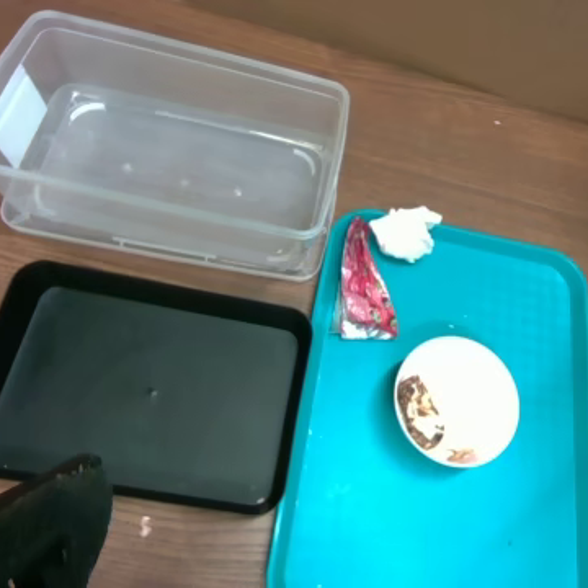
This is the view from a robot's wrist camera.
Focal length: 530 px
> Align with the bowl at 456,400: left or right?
Right.
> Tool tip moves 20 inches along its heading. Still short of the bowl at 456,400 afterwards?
No.
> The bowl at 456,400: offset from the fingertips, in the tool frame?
Right: 3.5 inches, then down: 9.7 inches, then forward: 13.7 inches.
